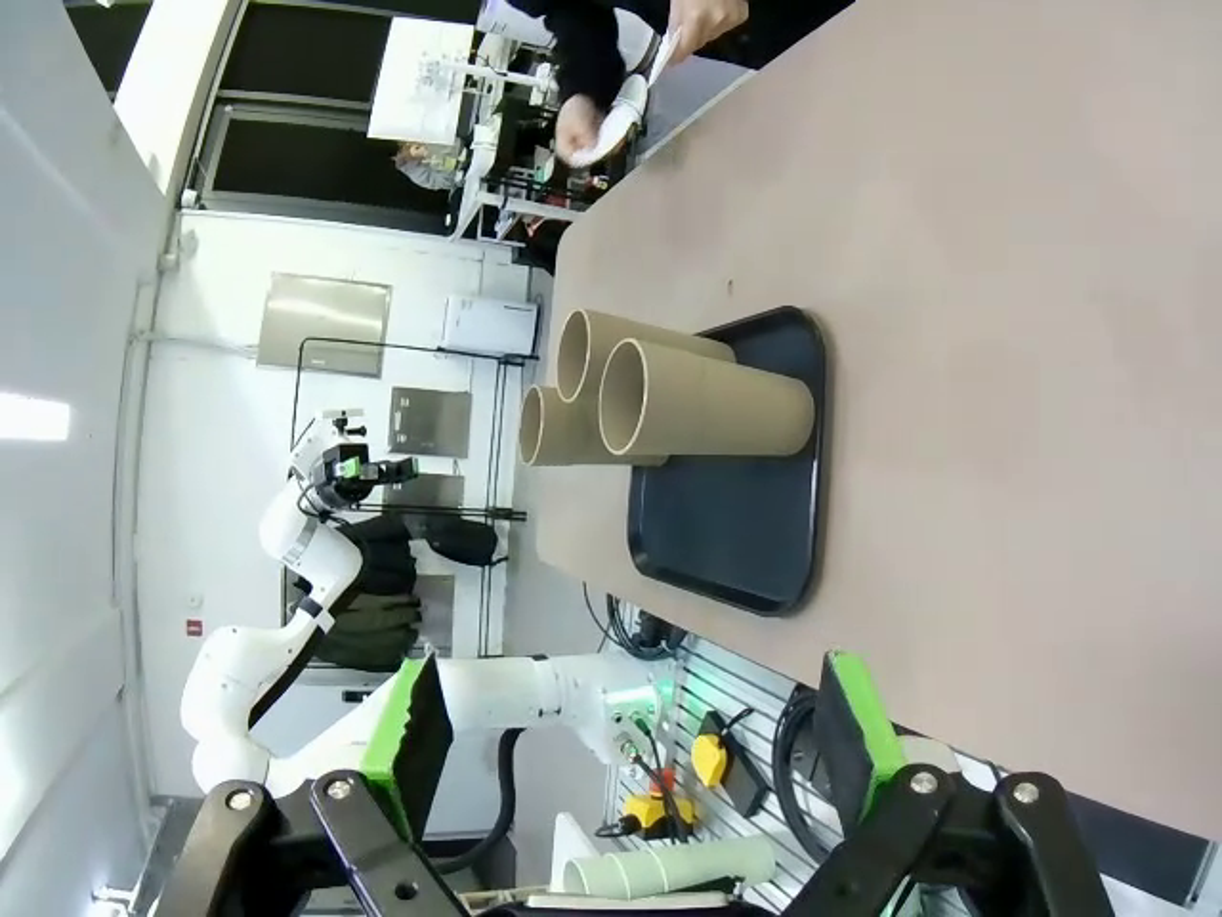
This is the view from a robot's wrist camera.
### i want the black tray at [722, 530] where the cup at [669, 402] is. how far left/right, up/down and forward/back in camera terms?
left by 67 mm, then up by 102 mm, then back by 183 mm

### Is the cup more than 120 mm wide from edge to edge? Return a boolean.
false

